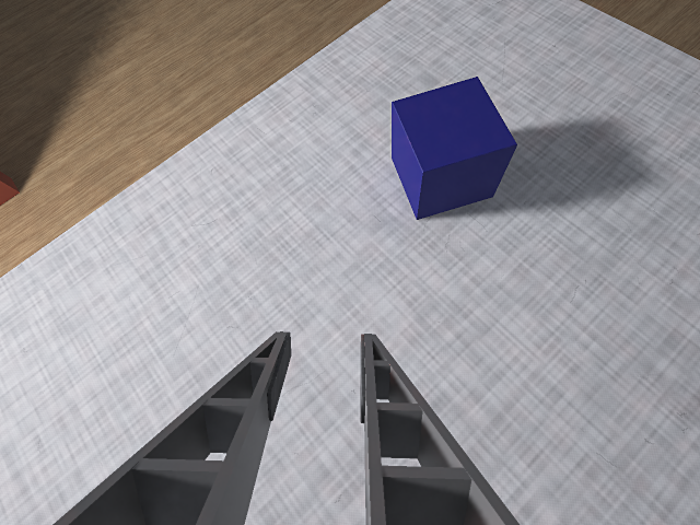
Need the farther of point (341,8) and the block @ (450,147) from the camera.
point (341,8)
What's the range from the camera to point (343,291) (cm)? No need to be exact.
26 centimeters
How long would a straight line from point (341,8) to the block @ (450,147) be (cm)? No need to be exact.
137 centimeters
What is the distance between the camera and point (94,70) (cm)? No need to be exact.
132 centimeters
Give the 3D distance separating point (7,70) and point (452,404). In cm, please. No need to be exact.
191 centimeters
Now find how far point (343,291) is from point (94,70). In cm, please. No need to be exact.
155 centimeters
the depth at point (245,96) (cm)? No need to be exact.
120 centimeters
